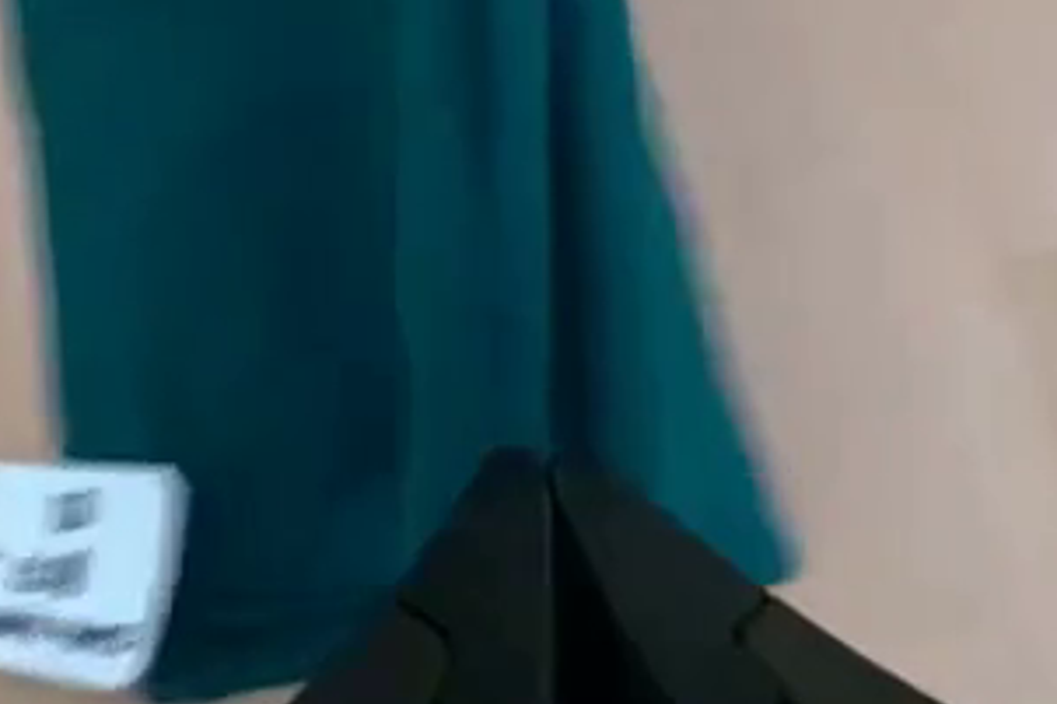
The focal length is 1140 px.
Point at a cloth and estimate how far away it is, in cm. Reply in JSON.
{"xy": [362, 253], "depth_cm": 22.1}
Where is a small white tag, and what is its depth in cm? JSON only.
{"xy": [68, 558], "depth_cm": 20.3}
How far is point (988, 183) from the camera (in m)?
0.23
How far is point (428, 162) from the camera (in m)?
0.22
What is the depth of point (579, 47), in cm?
22.7
